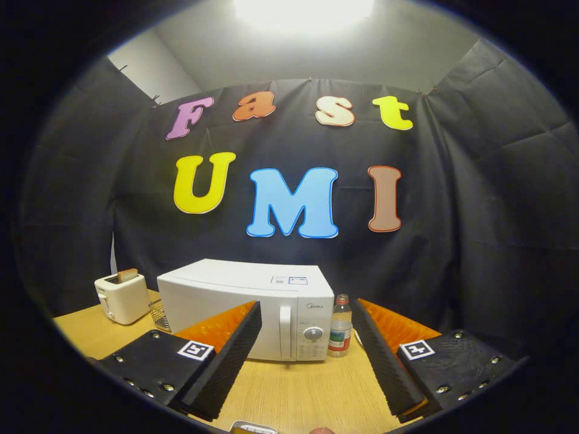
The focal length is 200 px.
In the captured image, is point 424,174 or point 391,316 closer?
point 391,316

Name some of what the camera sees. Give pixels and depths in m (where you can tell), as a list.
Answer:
- white microwave [240,288]: 0.347 m
- red label [341,334]: 0.351 m
- white toaster [122,295]
- wooden table [304,385]
- dial [313,333]: 0.319 m
- small wire basket [159,314]

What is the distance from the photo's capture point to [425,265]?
2.027 feet

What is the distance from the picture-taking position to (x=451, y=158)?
58.9 centimetres

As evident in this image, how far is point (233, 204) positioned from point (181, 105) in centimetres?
89.2

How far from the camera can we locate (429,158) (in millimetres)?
663

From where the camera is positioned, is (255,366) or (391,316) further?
(255,366)

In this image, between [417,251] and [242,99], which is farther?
[242,99]

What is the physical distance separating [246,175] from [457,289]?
0.976 metres

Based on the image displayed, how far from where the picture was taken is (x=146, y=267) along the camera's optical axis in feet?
2.452

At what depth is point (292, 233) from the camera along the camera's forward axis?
2.353 ft

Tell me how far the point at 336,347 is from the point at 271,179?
671mm

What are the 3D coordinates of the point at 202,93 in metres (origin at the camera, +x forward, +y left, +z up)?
(0.910, 0.574, 0.890)

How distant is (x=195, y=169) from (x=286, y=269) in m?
0.654

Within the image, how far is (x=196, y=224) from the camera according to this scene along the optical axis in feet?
2.514

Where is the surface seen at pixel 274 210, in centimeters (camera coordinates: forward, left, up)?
(73.1, 5.5, 2.7)

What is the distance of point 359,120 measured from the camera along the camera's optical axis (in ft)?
2.474

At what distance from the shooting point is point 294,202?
725 mm
